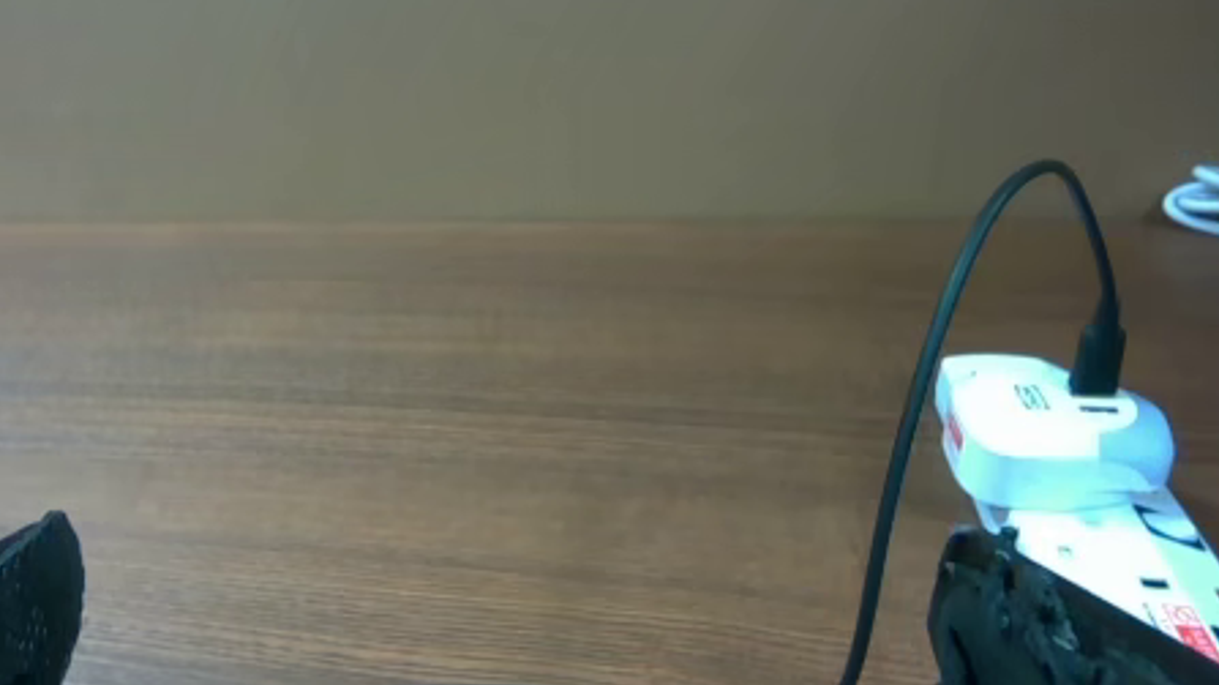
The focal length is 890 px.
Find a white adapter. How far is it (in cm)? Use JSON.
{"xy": [1054, 451], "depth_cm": 30.0}
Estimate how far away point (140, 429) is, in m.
0.44
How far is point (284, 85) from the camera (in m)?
0.63
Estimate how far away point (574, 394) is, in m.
0.44
